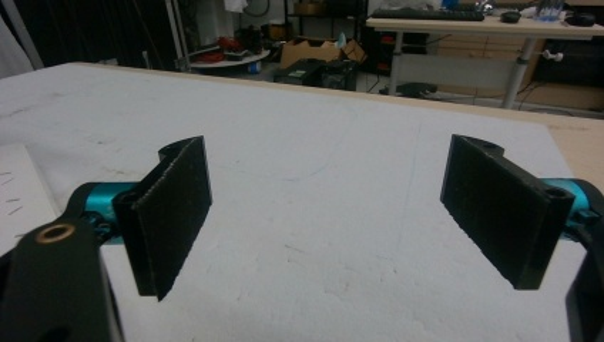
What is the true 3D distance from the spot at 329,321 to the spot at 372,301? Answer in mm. Roughly 25mm.
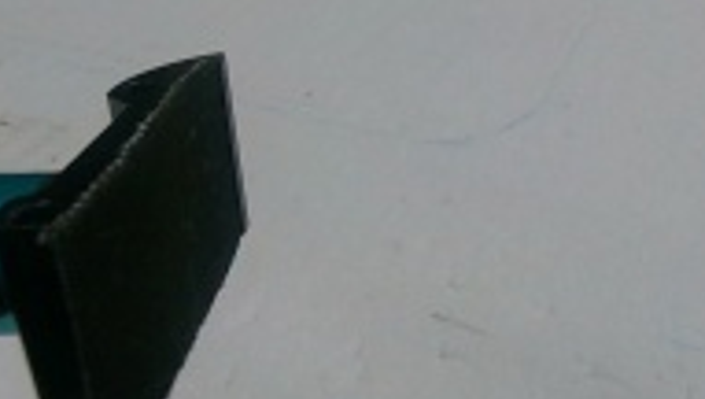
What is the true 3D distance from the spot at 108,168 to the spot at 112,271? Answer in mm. Roughly 10mm.
